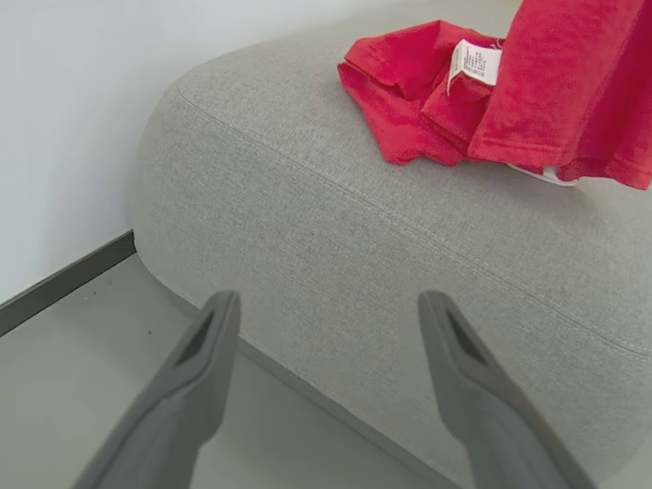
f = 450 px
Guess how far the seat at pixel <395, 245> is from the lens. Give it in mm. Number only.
349
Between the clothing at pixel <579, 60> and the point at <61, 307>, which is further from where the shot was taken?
point at <61, 307>
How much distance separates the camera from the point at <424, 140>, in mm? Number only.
354
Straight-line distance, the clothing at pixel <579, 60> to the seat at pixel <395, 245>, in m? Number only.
0.179
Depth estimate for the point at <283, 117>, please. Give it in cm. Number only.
39.2
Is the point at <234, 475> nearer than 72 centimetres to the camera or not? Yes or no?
yes
